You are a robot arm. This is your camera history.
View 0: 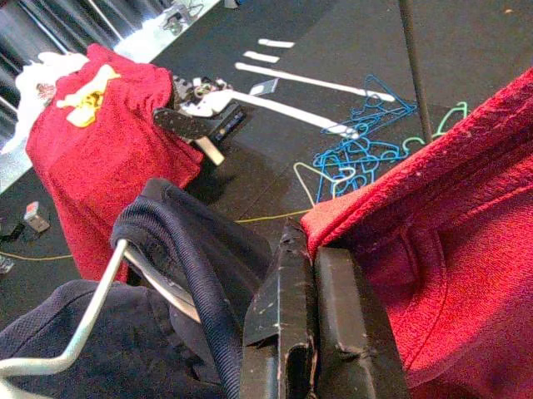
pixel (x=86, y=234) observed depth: 106.3 centimeters
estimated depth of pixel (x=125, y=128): 104.7 centimeters
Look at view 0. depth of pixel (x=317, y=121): 126.8 centimeters
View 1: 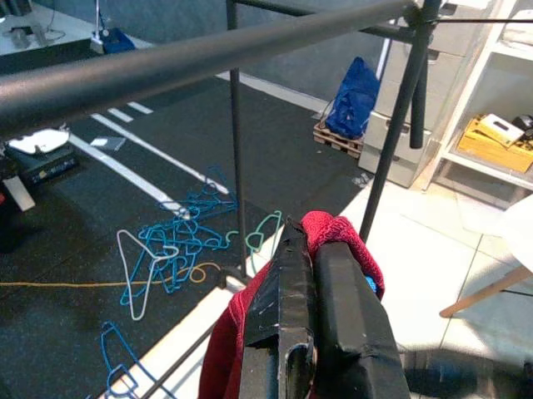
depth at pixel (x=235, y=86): 68.1 centimeters
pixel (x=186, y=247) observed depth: 111.6 centimeters
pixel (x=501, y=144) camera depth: 135.4 centimeters
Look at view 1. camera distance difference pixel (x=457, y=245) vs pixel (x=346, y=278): 120.2 centimeters
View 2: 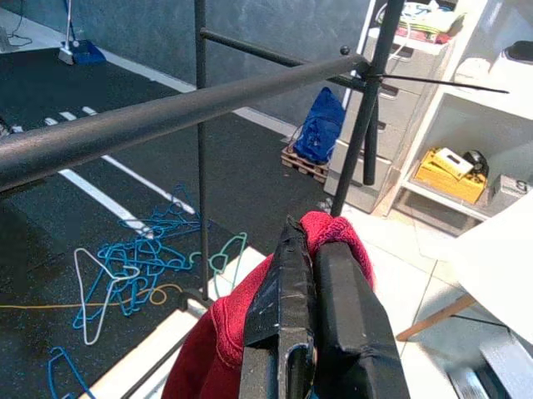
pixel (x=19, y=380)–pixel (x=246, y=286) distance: 99.9 centimeters
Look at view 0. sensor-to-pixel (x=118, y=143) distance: 104.1 centimeters
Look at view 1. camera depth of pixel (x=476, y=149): 140.6 centimeters
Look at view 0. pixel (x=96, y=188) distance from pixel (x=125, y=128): 20.3 centimeters
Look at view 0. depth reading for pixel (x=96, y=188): 100.1 centimeters
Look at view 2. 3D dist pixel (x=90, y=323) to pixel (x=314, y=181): 108.3 centimeters
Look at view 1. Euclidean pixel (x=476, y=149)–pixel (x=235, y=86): 118.6 centimeters
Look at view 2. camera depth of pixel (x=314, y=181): 162.5 centimeters
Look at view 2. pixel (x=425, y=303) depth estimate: 122.4 centimeters
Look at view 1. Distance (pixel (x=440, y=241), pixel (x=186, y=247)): 93.7 centimeters
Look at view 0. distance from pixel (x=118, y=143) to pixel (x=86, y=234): 30.8 centimeters
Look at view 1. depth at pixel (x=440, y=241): 127.5 centimeters
